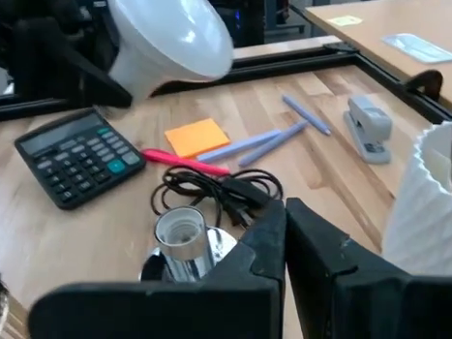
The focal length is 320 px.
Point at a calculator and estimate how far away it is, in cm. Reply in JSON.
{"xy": [75, 156], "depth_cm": 41.0}
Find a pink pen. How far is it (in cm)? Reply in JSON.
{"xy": [187, 164], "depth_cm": 41.6}
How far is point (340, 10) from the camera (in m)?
0.992
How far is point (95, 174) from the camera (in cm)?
39.2
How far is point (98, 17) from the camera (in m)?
0.259
